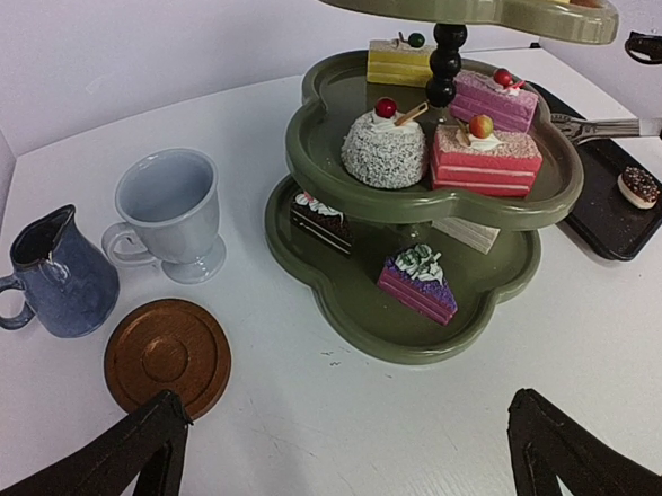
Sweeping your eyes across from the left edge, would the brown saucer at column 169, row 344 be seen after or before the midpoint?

before

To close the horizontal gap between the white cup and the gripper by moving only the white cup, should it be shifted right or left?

right

